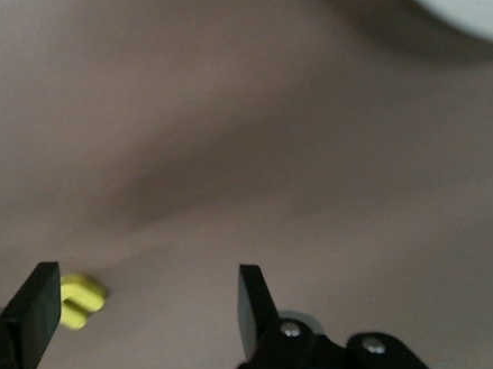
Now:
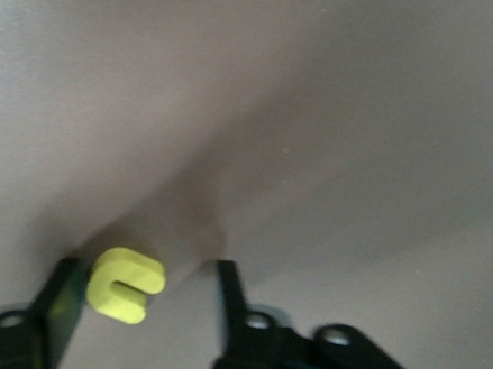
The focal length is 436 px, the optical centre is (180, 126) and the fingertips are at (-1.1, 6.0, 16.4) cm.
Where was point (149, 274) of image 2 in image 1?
[93, 297]
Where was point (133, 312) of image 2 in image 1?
[76, 322]
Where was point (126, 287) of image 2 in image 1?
[74, 306]
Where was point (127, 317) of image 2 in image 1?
[72, 324]
